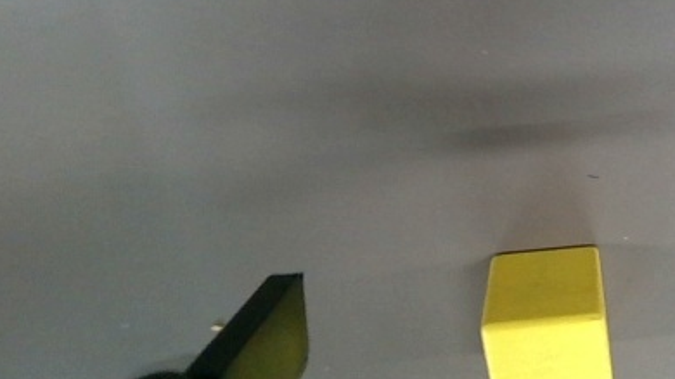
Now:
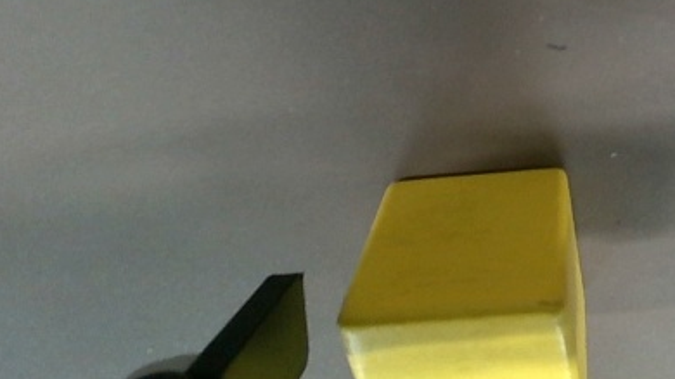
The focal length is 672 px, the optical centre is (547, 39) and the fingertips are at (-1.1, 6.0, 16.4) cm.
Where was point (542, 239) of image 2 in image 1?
[586, 280]
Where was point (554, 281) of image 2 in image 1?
[594, 302]
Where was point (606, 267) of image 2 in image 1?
[622, 307]
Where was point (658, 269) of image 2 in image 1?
[654, 309]
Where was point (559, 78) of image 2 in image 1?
[594, 194]
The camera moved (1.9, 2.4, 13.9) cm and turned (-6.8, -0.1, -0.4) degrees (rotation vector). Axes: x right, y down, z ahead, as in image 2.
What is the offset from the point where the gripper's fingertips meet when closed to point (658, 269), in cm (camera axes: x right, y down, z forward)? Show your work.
In image 1: (654, 309)
Lens distortion: small
With the camera's turn undone = (654, 309) rotated by (6.8, 0.1, 0.4) degrees = (649, 221)
Shift in y = 221 - 269 = -48 px
Pixels from centre = 221 - 39 = 182 px
Depth = (focal length * move down - pixels from centre * move ahead) / shift = (672 * 2.4 - 182 * 13.9) / (-48) = (1612.8 - 2529.8) / (-48) = -917 / (-48) = 19.1 cm
Right of the camera = (x - centre x) * depth / focal length = (658 - 547) * 19.1 / 672 = 3.2 cm
Down from the camera = (y - centre y) * depth / focal length = (269 - 39) * 19.1 / 672 = 6.5 cm
Offset = (right, down, depth) - fingertips = (3.2, 6.5, 19.1) - (-1.1, 6.0, 16.4) = (4.3, 0.5, 2.7) cm
Between the fingers? no
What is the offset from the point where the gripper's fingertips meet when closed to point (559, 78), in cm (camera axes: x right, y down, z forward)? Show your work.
In image 1: (594, 194)
Lens distortion: small, but the shift is too small to rely on once the turn is undone
Depth ~ 17.4 cm
Right of the camera = (x - centre x) * depth / focal length = (559 - 547) * 17.4 / 672 = 0.3 cm
Down from the camera = (y - centre y) * depth / focal length = (78 - 39) * 17.4 / 672 = 1.0 cm
Offset = (right, down, depth) - fingertips = (0.3, 1.0, 17.4) - (-1.1, 6.0, 16.4) = (1.4, -5.0, 1.0) cm
Between the fingers? no
